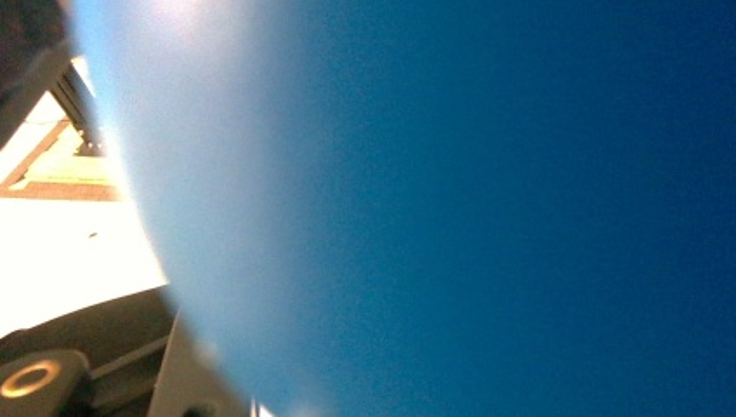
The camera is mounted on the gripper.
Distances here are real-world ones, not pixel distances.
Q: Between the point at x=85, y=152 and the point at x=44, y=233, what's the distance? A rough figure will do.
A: 38 cm
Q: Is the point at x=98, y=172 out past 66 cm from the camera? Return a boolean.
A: true
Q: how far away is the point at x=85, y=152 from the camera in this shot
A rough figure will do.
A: 136 cm
